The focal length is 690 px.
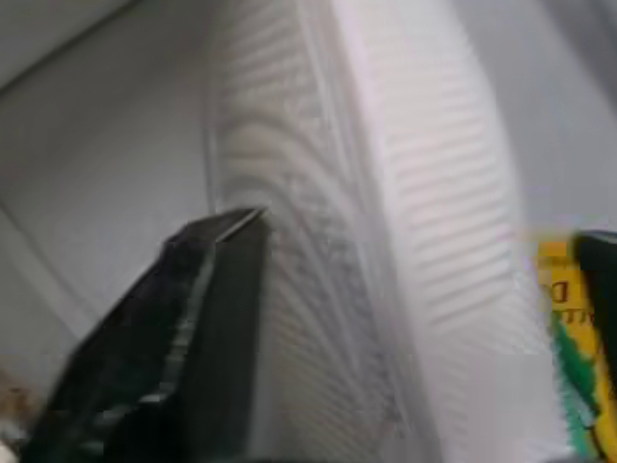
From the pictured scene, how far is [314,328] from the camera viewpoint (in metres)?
0.097

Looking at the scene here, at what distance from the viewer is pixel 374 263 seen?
86mm

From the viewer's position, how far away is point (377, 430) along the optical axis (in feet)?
0.291

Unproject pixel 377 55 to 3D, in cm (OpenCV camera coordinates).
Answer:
(0.9, -2.3, 9.0)

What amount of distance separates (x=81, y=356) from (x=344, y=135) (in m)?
0.041

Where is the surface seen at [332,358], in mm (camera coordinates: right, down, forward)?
(3, 17, 95)

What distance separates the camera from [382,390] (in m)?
0.087

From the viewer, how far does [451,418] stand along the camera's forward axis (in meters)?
0.082

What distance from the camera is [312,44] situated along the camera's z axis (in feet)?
0.305

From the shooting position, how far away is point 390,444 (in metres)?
0.086

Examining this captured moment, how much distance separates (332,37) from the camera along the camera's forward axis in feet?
0.298

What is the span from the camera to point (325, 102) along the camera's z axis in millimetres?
91

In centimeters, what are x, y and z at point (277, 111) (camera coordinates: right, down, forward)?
(-0.4, -1.7, 9.8)
